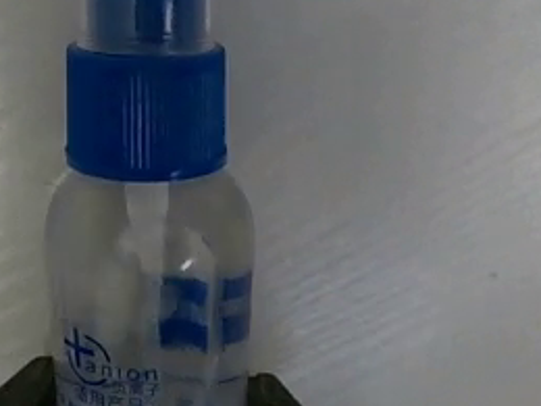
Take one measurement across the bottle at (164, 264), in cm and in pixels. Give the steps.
Physical size: about 3.1 cm
Edges: (48, 264), (250, 264)
Size in the image = 250 - 48 = 202 px
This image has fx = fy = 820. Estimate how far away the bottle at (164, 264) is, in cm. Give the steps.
Depth = focal length * physical size / size in the image = 820 * 3.1 / 202 = 12.6 cm
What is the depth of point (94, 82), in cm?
11.0
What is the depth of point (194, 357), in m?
0.13
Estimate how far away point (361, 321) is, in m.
0.15
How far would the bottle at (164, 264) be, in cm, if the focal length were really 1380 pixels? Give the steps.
Depth = focal length * physical size / size in the image = 1380 * 3.1 / 202 = 21.2 cm
